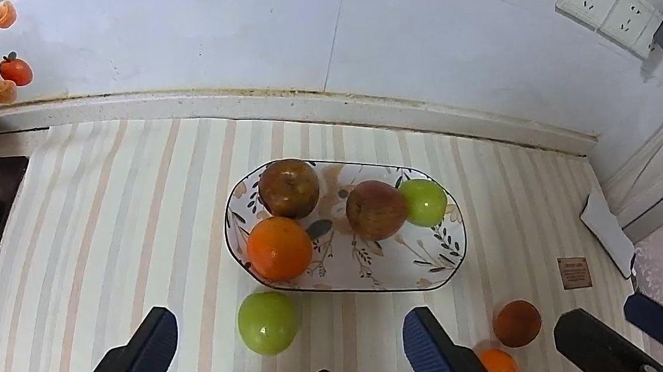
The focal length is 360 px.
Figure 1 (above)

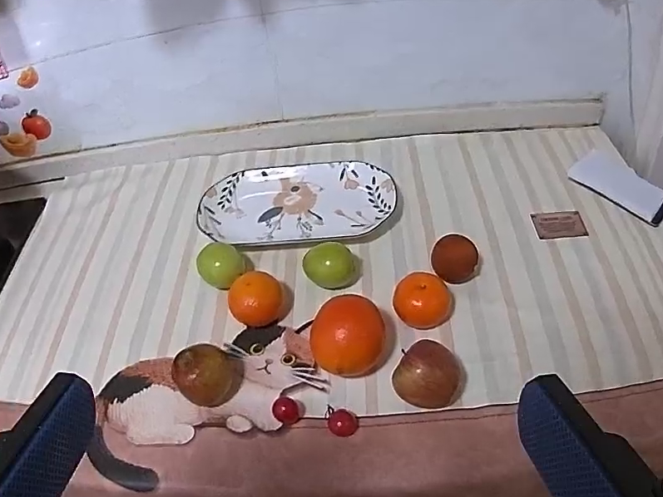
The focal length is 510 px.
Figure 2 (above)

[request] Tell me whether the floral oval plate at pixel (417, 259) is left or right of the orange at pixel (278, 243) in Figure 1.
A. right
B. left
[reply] A
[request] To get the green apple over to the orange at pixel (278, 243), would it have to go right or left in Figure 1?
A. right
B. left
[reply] B
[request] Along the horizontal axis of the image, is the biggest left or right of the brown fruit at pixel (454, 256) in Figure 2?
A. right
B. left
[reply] B
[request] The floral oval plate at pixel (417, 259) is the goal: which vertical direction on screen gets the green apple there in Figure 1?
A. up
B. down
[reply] B
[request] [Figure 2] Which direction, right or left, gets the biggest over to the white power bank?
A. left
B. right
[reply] B
